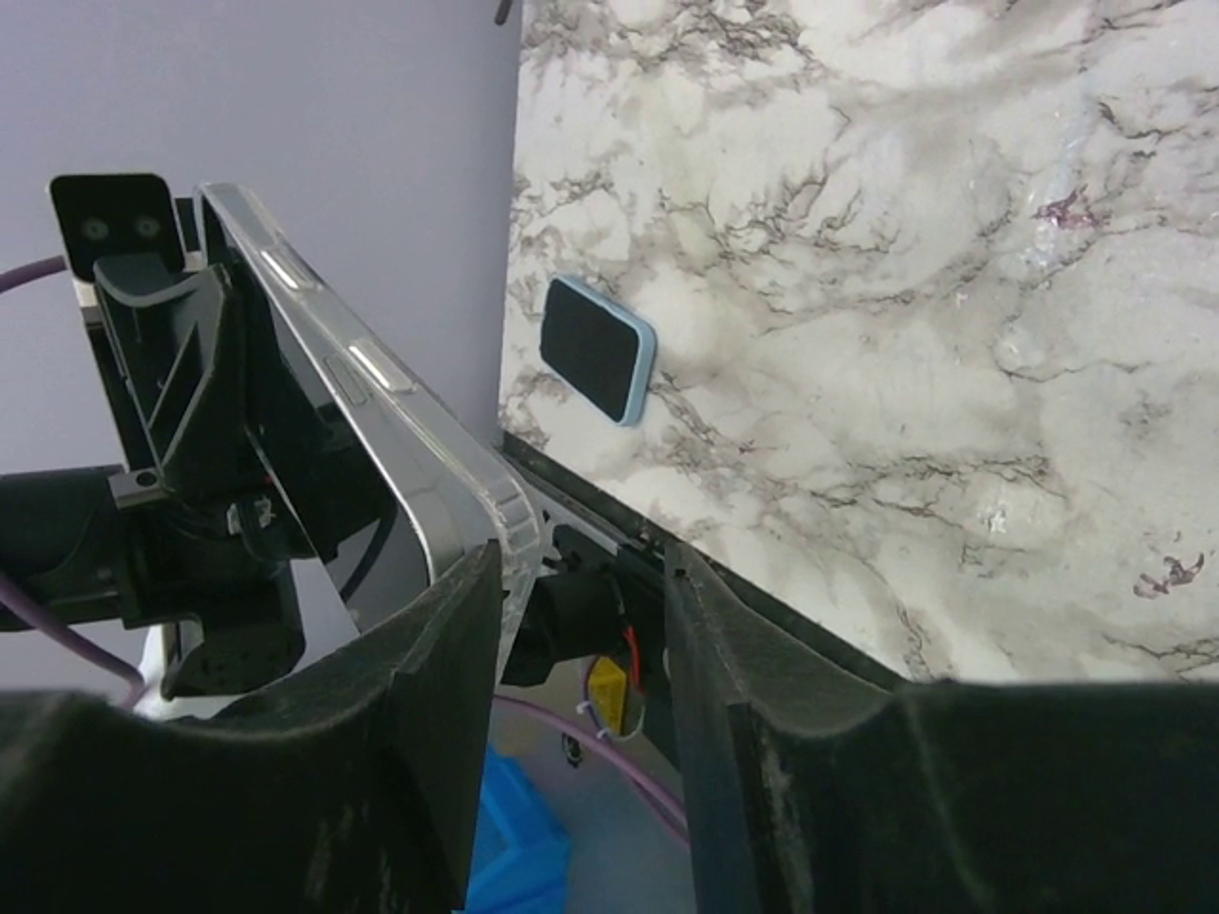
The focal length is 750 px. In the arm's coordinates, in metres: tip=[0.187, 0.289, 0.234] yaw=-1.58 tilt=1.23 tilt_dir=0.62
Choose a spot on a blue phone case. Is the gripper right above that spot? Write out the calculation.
Blue phone case: at (633, 414)
Going straight down, the gripper lands at: (1139, 508)
Gap right in the image ~ -0.314 m
Gap up in the image ~ 0.053 m
Image right, in the arm's axes = (cos(yaw), sin(yaw)) = (cos(-1.58), sin(-1.58)) = (-0.009, -1.000)
Image up, in the arm's axes = (-sin(yaw), cos(yaw)) = (1.000, -0.009)
Move = gap right * image right + gap up * image up = -0.314 * (-0.009, -1.000) + 0.053 * (1.000, -0.009) = (0.056, 0.314) m
Target = tip + move = (0.187, 0.289) + (0.056, 0.314) = (0.243, 0.603) m
Distance to move = sqrt(0.056**2 + 0.314**2) = 0.319 m
Lined up (within 0.02 m)? 0.319 >= 0.02, so no
